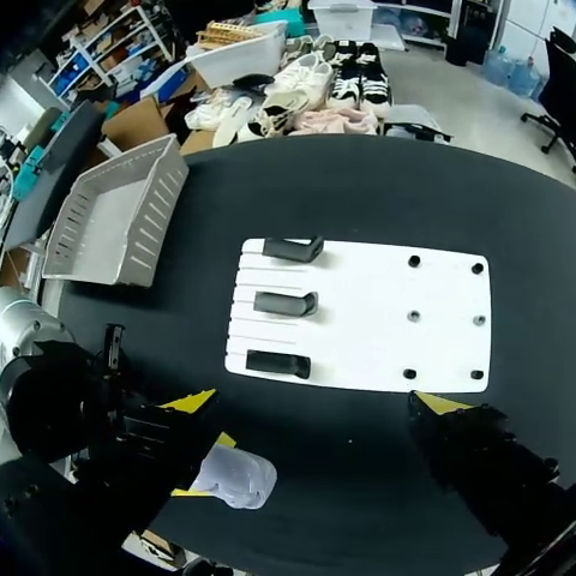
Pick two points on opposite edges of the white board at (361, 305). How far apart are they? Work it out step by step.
Physical size ≈ 15.9 cm
Edge pixels: (355, 389), (367, 243)
Size in the image = √((367 - 355)² + (389 - 243)²) = 146 px
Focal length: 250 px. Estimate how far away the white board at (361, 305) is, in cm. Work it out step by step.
Distance = focal length × physical size / size in the image = 250 × 15.9 / 146 = 27.2 cm
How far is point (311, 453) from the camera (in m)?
0.246
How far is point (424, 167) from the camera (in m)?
0.297
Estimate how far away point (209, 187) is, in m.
0.338
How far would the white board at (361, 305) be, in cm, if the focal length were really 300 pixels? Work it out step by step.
Distance = focal length × physical size / size in the image = 300 × 15.9 / 146 = 32.7 cm
